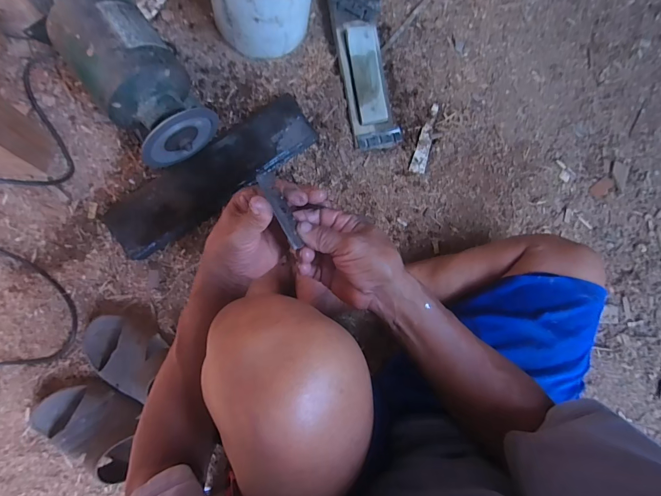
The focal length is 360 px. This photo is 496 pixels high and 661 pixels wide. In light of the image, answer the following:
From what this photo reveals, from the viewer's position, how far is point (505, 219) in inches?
27.96

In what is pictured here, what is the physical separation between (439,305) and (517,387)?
0.361ft

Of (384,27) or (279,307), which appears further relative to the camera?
(384,27)

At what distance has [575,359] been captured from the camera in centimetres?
49.4

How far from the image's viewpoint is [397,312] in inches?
14.38

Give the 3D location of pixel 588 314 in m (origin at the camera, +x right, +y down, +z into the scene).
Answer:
(0.362, 0.093, 0.506)

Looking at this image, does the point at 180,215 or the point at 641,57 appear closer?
the point at 180,215

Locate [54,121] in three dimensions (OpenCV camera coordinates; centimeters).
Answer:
(-47.5, -21.8, 62.1)

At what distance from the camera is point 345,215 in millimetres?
386

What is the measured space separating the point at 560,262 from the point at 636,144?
44.7cm

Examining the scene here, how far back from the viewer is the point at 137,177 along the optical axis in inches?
24.58

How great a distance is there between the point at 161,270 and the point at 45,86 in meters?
0.372

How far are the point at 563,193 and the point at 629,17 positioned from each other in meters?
0.441

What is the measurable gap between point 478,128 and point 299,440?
0.696m

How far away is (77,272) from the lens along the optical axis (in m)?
0.618

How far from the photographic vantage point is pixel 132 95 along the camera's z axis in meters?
0.480

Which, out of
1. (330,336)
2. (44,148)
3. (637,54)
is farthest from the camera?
(637,54)

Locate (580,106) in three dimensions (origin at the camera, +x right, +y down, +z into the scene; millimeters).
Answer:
(524, -297, 758)

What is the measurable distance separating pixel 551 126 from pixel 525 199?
0.176m

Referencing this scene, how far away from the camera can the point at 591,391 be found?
0.693 meters

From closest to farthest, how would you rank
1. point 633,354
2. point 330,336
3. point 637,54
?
point 330,336
point 633,354
point 637,54

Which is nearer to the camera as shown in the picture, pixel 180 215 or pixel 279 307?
pixel 279 307

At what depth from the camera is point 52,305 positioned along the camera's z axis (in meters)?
0.620
